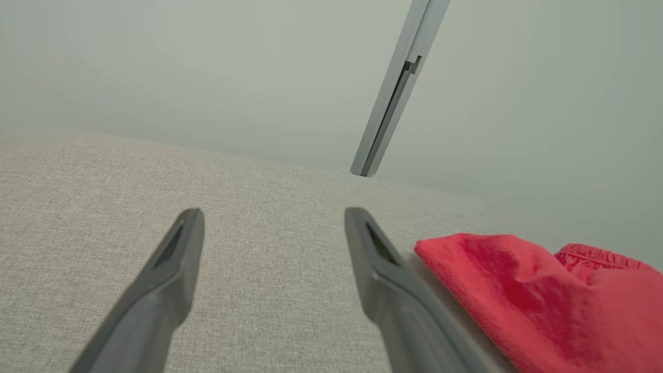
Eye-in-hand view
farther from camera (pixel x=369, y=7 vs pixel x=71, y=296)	pixel x=369, y=7
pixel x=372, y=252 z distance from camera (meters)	0.088
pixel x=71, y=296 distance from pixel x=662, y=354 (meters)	0.349
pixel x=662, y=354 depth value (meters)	0.221
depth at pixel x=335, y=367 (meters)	0.206
